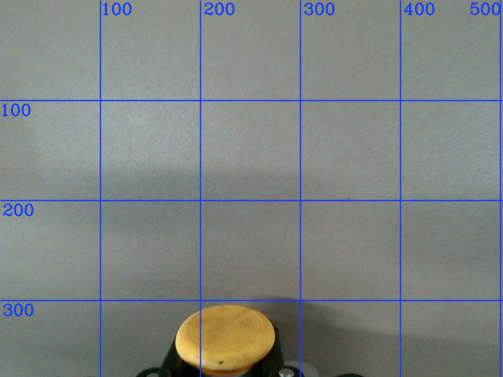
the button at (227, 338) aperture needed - 39 mm
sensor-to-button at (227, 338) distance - 138 mm
